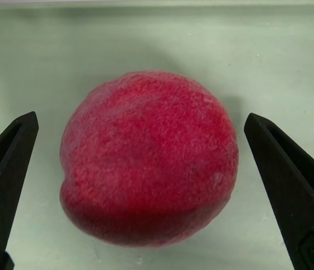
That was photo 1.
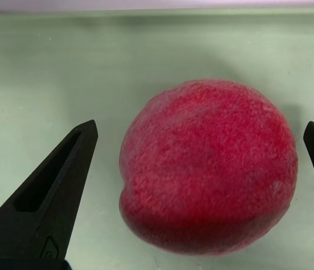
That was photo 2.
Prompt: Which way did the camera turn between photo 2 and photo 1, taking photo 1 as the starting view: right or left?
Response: Left

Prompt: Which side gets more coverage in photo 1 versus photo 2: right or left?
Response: Right

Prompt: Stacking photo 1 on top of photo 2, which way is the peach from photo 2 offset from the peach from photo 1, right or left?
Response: Right

